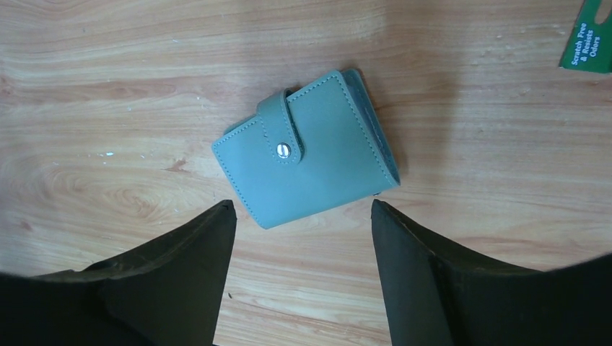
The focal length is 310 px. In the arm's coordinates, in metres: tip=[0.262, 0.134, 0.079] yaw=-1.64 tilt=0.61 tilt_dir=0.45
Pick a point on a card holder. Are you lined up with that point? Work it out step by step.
Card holder: pixel (304, 156)
Going straight down, the gripper lands at: (319, 174)
Offset right in the image ≈ -0.010 m
Offset up in the image ≈ 0.010 m
Image right, in the arm's axes = (cos(yaw), sin(yaw)) = (cos(-1.64), sin(-1.64)) = (-0.069, -0.998)
Image up, in the arm's axes = (-sin(yaw), cos(yaw)) = (0.998, -0.069)
Move = offset right · image right + offset up · image up = -0.010 · (-0.069, -0.998) + 0.010 · (0.998, -0.069) = (0.011, 0.009) m
Target = tip + move = (0.262, 0.134) + (0.011, 0.009) = (0.273, 0.143) m
Distance to move = √(0.011² + 0.009²) = 0.014 m
Lined up (within 0.02 m)? 0.014 < 0.02, so yes
